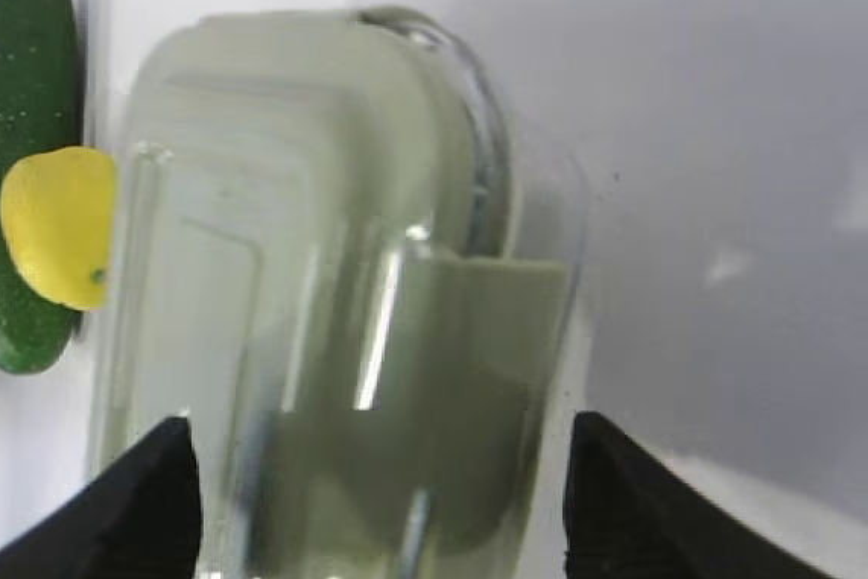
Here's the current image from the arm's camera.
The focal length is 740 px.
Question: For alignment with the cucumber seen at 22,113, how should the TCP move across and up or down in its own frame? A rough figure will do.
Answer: left: 14cm / up: 2cm

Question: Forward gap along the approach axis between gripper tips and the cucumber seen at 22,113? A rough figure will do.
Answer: approximately 21cm

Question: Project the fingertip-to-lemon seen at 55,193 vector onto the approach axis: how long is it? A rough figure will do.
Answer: approximately 15cm

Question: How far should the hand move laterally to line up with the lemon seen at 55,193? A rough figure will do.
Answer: left: 11cm

